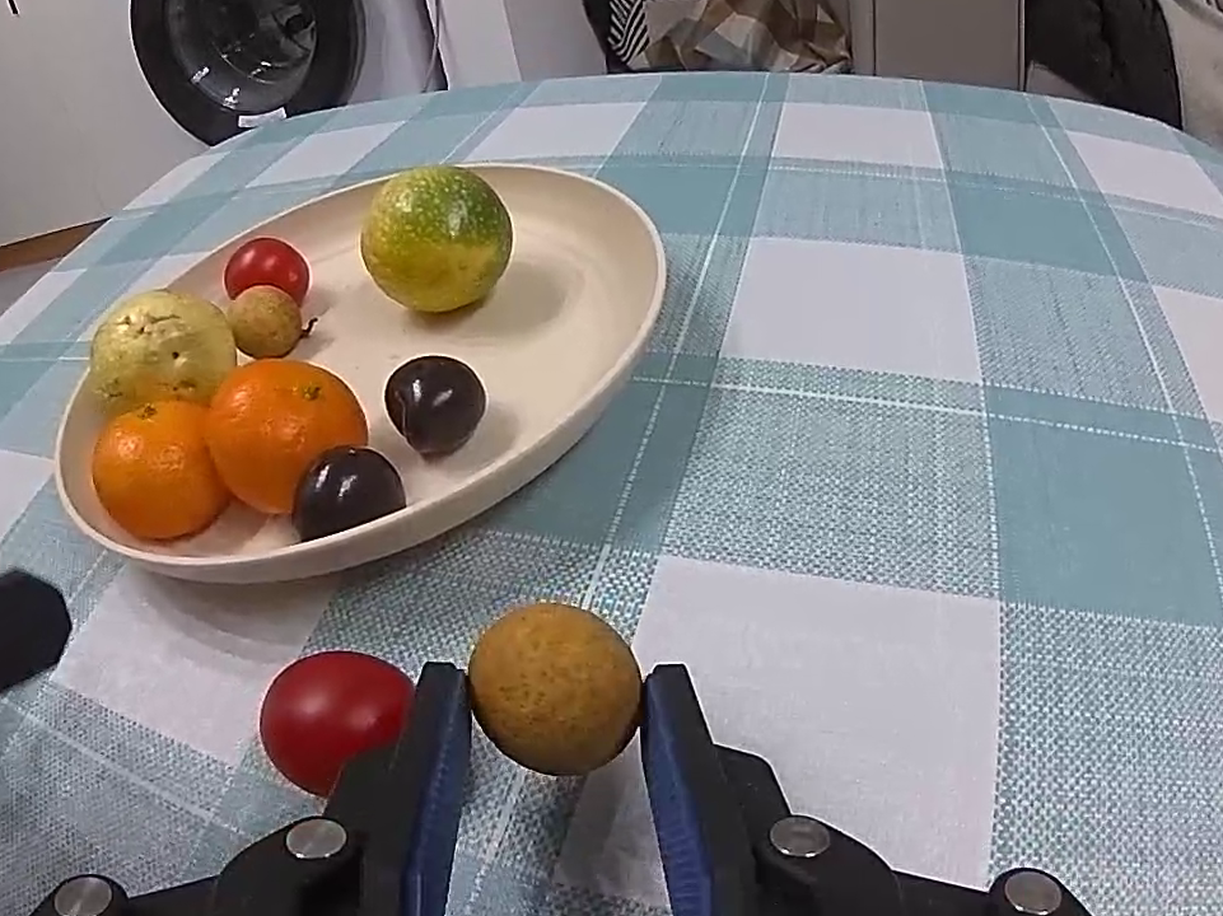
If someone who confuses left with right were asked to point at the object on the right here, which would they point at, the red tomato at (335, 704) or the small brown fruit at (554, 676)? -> the red tomato
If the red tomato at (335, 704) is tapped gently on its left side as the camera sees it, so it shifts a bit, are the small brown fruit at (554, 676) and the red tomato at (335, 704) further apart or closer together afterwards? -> closer together
